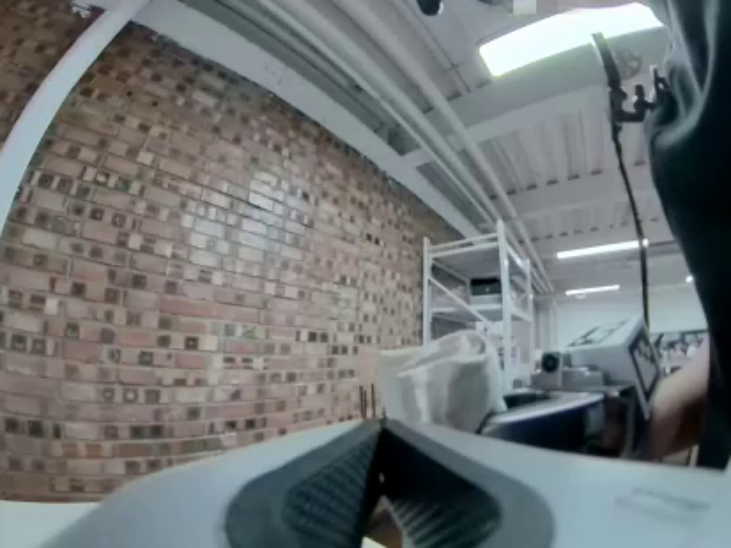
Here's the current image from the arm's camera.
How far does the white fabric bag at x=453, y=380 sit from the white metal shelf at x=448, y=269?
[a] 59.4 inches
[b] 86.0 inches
b
